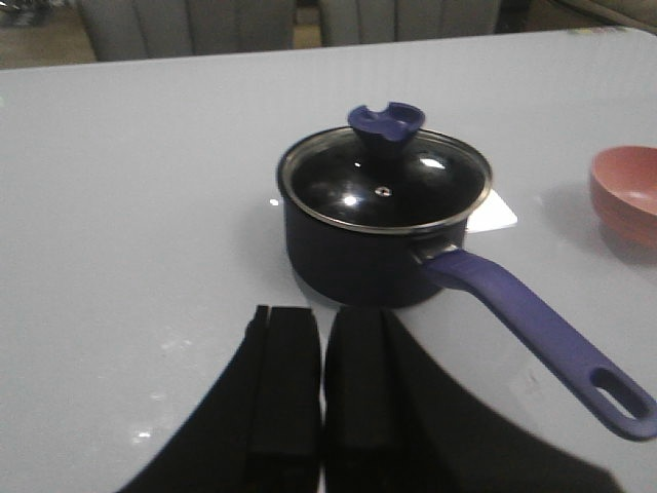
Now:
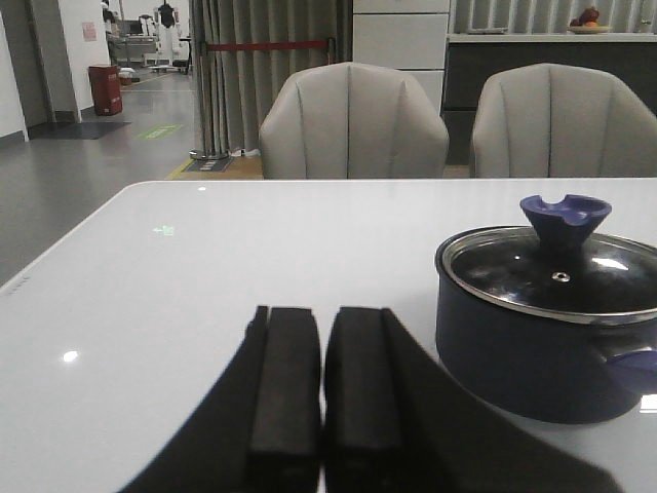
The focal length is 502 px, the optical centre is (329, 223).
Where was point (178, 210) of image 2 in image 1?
out of view
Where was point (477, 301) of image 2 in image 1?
[315, 220]
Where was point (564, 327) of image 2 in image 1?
[386, 239]
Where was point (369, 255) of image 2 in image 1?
[218, 155]
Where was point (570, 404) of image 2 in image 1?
[396, 294]
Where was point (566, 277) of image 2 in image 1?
[387, 192]
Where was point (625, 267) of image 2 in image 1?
[441, 165]
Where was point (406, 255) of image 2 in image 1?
[256, 151]
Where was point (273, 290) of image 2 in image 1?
[119, 211]
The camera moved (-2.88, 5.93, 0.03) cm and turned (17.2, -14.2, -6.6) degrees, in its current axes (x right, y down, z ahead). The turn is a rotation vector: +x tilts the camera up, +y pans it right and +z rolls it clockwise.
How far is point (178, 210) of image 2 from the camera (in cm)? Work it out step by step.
Match in image 1: out of view, so can't triangulate
Depth by eye ~ 76.5 cm
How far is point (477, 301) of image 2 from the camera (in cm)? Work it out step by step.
Match in image 1: (315, 220)
Lens distortion: small
With the camera's turn undone = (315, 220) rotated by (-17.2, 14.2, 6.6) degrees = (435, 383)
Disparity in y = 383 - 301 = 82 px
Pixels from centre = 383 - 223 = 160 px
Depth = (focal length * move down - pixels from centre * move ahead) / disparity = (502 * 5.93 - 160 * 0.03) / 82 = (2976.86 - 4.8) / 82 = 2972.06 / 82 = 36.2 cm
